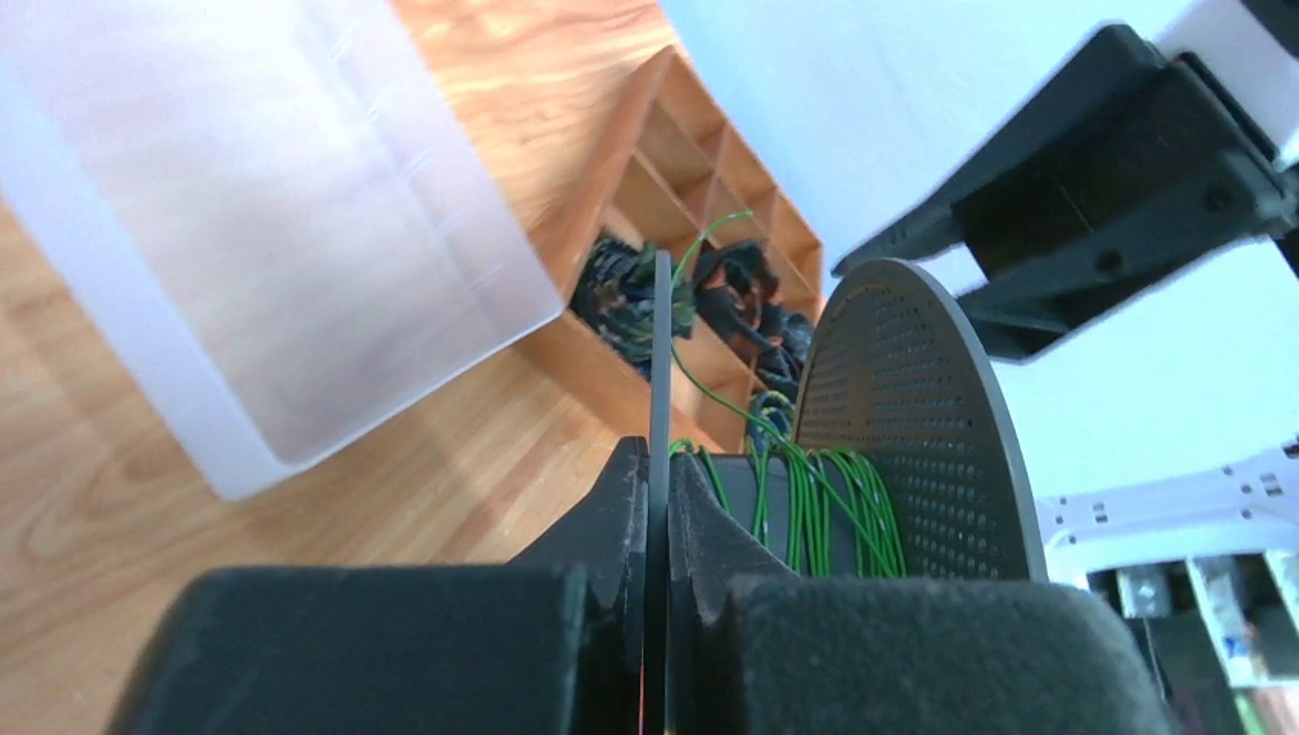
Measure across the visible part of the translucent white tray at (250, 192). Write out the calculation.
Physical size ~ 18.3 cm
Edges: (69, 289), (427, 70)
Apparent size = sqrt((427 - 69)**2 + (289 - 70)**2) = 420 px
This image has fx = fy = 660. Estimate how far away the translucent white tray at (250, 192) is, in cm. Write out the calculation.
Distance from the camera = focal length * physical size / apparent size = 660 * 18.3 / 420 = 28.8 cm
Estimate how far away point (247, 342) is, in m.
0.28
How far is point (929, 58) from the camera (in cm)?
69.7
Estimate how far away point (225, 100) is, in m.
0.30
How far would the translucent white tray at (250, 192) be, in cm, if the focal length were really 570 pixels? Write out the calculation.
Distance from the camera = focal length * physical size / apparent size = 570 * 18.3 / 420 = 24.8 cm
